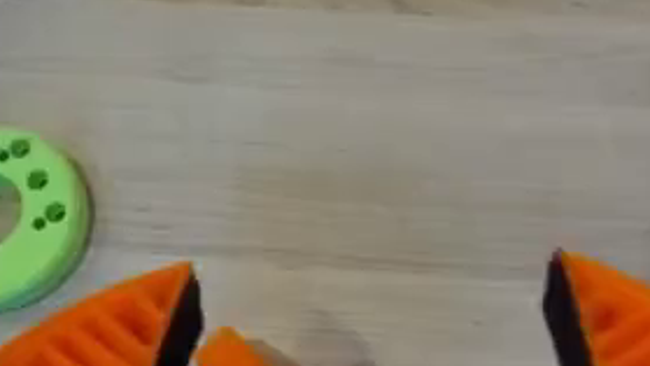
Prompt: Give the depth of the spot at pixel (229,201) relative to the camera. (Unit: inches)
Response: 16.4

Prompt: Tell me the distance between the camera and the spot at pixel (611,50). (Unit: inches)
Response: 17.0

Prompt: Need depth of the spot at pixel (213,38) from the camera. (Unit: inches)
Response: 17.6

Prompt: So how far is the spot at pixel (19,250) from the spot at pixel (17,301)? (Unit: inches)
Response: 1.0

Prompt: Quick check: how far is the spot at pixel (611,50) from the spot at pixel (502,332)? (Unit: inches)
Response: 6.2

Prompt: Is the spot at pixel (502,332) nearer than 20 in to the camera or not?
Response: yes

